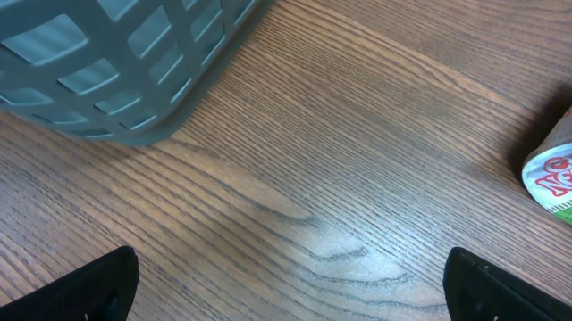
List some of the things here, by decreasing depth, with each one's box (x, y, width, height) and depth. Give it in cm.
cylindrical snack can: [522, 107, 50, 117]; 17.6 cm
gray plastic basket: [0, 0, 272, 145]; 12.6 cm

